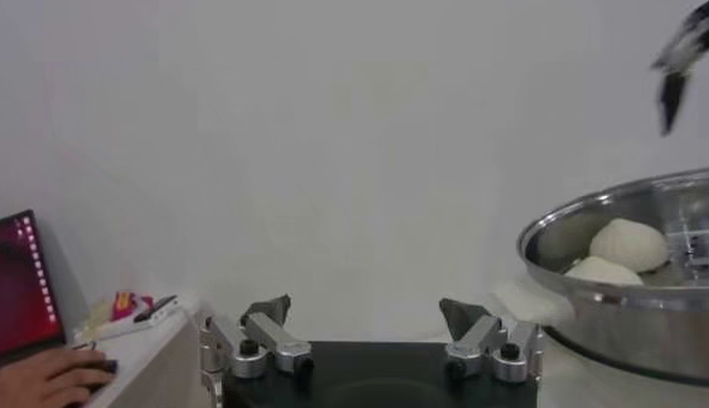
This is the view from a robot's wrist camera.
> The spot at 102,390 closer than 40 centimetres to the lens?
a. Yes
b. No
b. No
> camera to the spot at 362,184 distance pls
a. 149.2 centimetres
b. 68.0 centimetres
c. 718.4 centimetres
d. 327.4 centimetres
b. 68.0 centimetres
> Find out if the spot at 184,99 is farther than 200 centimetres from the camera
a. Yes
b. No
b. No
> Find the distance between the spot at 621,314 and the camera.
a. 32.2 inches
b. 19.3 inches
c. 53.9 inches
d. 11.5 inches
d. 11.5 inches
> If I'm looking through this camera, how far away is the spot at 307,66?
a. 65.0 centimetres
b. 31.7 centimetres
a. 65.0 centimetres
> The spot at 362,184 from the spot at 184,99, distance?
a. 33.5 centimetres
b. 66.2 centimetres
a. 33.5 centimetres
